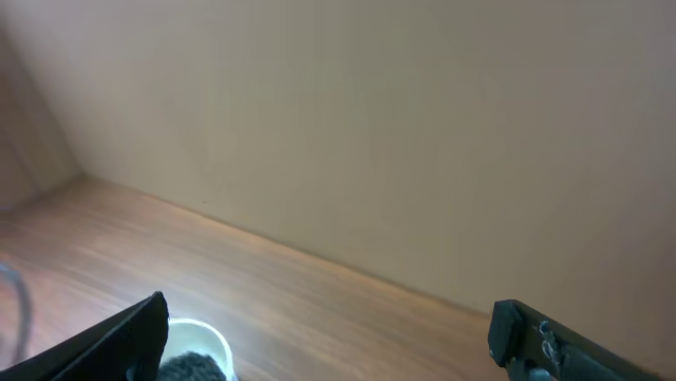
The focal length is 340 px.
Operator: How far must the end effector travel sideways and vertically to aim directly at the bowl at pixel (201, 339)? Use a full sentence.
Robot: The planar move that aligns the end effector with the bowl at pixel (201, 339) is 7.1 inches to the left and 11.9 inches down.
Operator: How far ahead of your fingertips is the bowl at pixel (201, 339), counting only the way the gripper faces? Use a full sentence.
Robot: The remaining forward travel before the fingers are even with the bowl at pixel (201, 339) is 10.2 inches.
